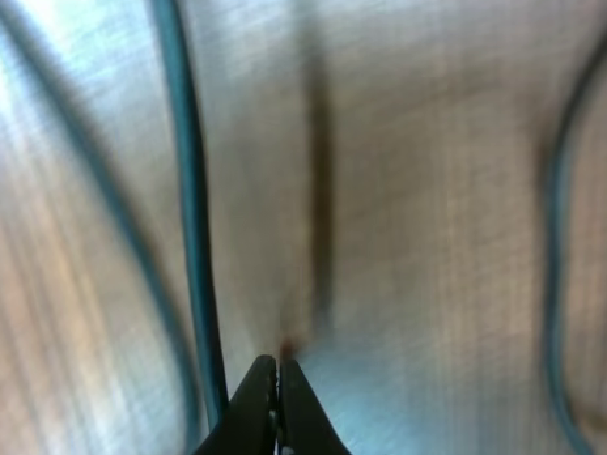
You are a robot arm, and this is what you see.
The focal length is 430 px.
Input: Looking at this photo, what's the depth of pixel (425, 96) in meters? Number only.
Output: 0.084
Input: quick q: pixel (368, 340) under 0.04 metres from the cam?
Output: nope
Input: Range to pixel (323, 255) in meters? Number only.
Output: 0.096
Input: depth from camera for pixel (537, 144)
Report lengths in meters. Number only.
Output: 0.087
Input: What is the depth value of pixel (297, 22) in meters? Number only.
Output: 0.080
